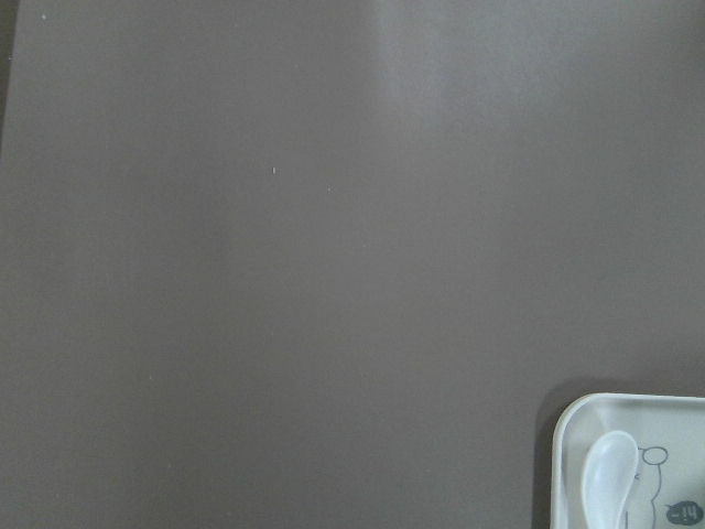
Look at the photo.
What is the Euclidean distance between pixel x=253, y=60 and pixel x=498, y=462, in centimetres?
30 cm.

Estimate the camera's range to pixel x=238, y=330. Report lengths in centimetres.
31 cm.

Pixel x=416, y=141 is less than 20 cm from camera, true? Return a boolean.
False

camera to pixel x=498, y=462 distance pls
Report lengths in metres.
0.33 m.

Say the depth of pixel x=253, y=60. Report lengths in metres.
0.32 m.

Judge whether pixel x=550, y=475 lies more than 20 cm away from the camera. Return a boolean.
True

